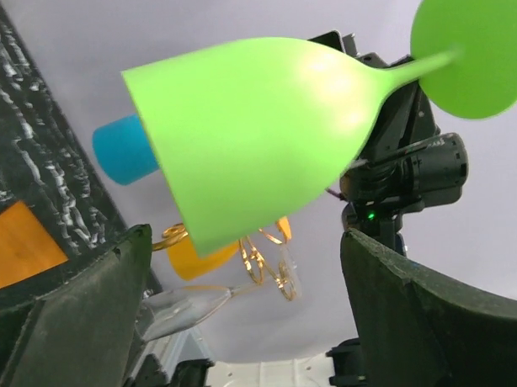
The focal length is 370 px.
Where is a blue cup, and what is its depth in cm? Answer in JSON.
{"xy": [121, 146], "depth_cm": 44.8}
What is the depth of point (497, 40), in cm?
16.6
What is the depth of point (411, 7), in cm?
58.2
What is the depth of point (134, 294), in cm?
12.6
